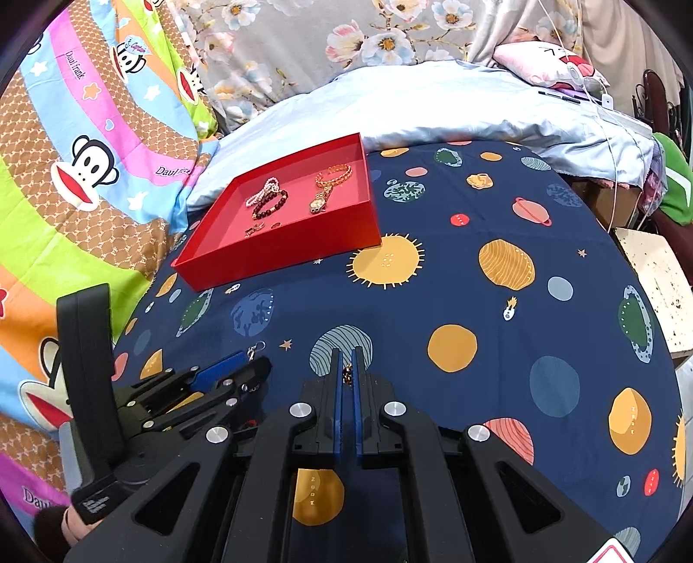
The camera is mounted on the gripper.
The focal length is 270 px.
How far from the camera would you say point (307, 426) is? Tell me briefly.
3.0 inches from the camera.
Which is nearer to the camera, would you say: point (472, 120) or point (267, 85)? Answer in a sentence.
Point (472, 120) is closer to the camera.
Given 10 inches, is point (430, 316) nearer the camera than that? Answer yes or no.
yes
When you look at this picture and think about how far things are from the camera, which would you say is nearer, point (128, 351) or point (245, 334)? Answer in a sentence.
Point (245, 334) is closer.
